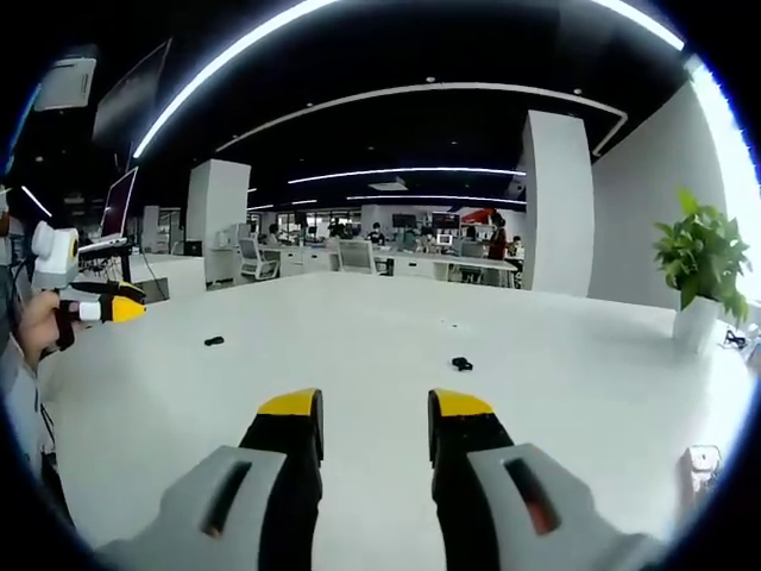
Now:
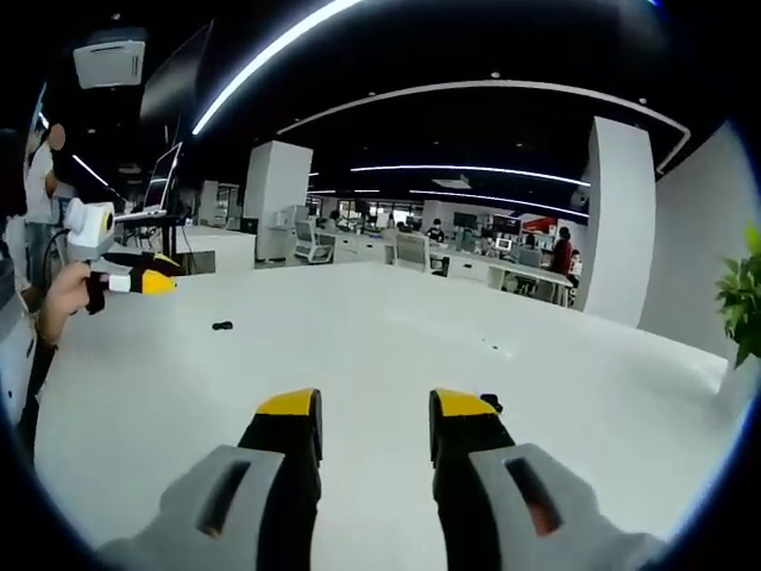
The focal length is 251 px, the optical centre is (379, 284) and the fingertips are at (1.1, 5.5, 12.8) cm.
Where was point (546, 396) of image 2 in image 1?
[511, 360]
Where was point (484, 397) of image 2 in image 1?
[456, 363]
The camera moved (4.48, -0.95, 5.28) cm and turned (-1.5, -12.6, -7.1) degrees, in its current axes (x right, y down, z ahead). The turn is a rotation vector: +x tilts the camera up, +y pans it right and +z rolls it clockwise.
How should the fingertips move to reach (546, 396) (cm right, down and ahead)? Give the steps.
Match in image 1: (511, 360)
Lens distortion: too large to triangulate
Depth ≈ 25.7 cm
Right of the camera ≈ 22.4 cm
Down from the camera ≈ 15.1 cm
From the fingertips = (right, down, depth) - fingertips = (22.4, 15.1, 25.7) - (1.1, 5.5, 12.8) = (21.3, 9.6, 12.9) cm
Between the fingers? no
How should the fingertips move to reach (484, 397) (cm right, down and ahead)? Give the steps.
Match in image 1: (456, 363)
Lens distortion: too large to triangulate
Depth ≈ 24.4 cm
Right of the camera ≈ 11.8 cm
Down from the camera ≈ 12.8 cm
From the fingertips = (right, down, depth) - fingertips = (11.8, 12.8, 24.4) - (1.1, 5.5, 12.8) = (10.7, 7.3, 11.6) cm
Between the fingers? no
